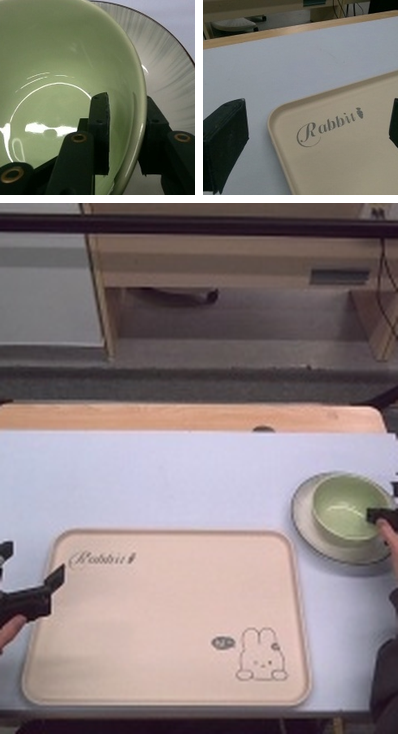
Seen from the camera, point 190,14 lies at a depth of 156 mm.
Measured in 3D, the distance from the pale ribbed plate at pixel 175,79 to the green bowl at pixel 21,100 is 102 mm.
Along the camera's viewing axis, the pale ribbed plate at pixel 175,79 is 120 mm out.
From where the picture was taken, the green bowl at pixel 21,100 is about 126 mm away.
